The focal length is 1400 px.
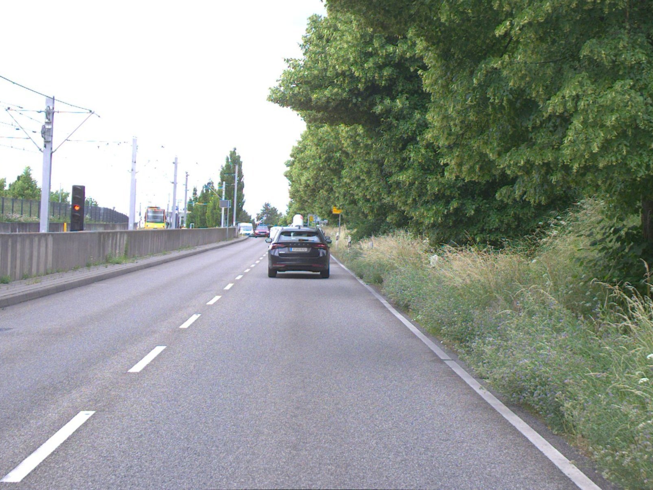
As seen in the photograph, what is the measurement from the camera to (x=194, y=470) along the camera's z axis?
8748 millimetres

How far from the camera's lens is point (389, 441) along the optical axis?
395 inches

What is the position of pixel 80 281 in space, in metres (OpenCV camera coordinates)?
(-5.63, 0.82, 32.00)

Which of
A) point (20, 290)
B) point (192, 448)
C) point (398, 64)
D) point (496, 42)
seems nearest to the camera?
point (192, 448)

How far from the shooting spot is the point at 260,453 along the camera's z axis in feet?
30.8

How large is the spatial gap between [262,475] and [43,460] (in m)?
1.47

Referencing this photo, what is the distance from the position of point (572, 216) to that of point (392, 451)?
68.8 feet

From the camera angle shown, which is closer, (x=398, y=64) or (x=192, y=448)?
(x=192, y=448)

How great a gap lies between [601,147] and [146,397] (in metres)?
5.11

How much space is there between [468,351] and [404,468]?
7801 mm

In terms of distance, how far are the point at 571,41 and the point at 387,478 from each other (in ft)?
23.5

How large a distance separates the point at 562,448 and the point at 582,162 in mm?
4807

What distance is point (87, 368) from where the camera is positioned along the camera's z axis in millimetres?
14800

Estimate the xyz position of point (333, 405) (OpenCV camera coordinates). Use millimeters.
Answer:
(62, 1356, 11935)

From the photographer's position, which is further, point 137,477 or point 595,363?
point 595,363

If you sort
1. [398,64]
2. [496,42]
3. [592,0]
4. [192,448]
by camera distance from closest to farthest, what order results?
1. [192,448]
2. [592,0]
3. [496,42]
4. [398,64]

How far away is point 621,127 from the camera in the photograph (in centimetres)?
1377

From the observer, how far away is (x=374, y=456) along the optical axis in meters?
9.29

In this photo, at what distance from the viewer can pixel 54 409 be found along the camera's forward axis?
1138cm

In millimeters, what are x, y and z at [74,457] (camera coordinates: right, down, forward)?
(-1638, 1369, 9074)

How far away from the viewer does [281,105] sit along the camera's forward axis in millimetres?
30404

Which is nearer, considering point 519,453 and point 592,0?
point 519,453

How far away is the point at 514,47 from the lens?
685 inches
